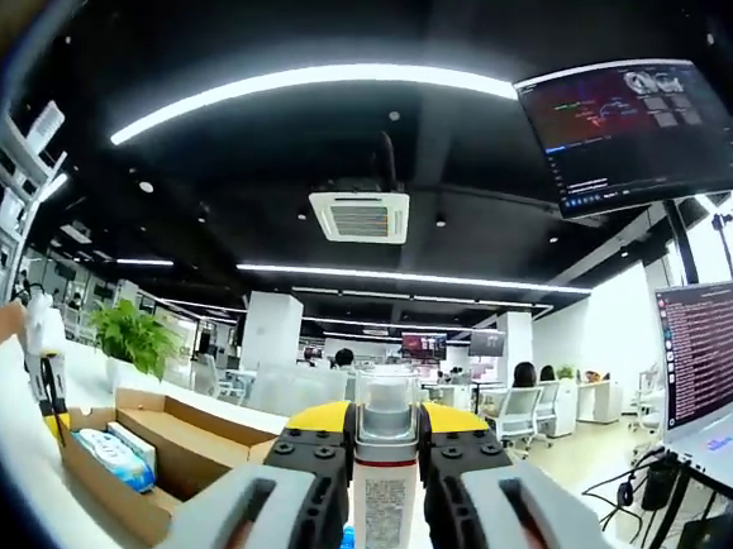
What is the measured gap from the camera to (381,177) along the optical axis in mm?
2383

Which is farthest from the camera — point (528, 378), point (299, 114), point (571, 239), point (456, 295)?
point (456, 295)

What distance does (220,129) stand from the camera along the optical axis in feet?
6.12

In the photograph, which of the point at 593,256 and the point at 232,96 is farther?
the point at 593,256

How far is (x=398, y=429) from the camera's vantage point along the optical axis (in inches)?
3.60

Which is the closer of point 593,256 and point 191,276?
point 593,256

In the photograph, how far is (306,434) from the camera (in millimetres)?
76

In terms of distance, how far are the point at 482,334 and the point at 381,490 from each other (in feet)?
11.54

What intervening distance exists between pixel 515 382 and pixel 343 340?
11.016 feet

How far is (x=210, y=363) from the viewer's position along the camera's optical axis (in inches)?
99.05

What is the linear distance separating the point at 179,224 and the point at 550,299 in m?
6.59

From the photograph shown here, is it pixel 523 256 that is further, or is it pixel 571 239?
pixel 523 256

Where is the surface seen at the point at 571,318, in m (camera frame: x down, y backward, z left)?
(0.824, -4.081, -4.030)

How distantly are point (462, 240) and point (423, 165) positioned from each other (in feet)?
4.21

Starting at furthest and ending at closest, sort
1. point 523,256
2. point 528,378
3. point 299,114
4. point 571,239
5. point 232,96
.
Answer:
point 523,256, point 571,239, point 528,378, point 299,114, point 232,96

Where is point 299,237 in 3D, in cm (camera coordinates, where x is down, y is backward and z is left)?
(-48.4, -335.7, 86.5)

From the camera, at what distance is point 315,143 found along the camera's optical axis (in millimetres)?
2071

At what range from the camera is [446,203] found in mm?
2585

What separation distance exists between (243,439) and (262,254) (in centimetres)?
375.7

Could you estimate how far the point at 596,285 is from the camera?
3651 mm

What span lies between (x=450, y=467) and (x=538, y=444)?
11.607 ft

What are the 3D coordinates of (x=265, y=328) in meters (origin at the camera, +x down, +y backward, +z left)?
(1.030, -4.864, 1.974)

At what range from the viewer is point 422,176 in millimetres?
2310
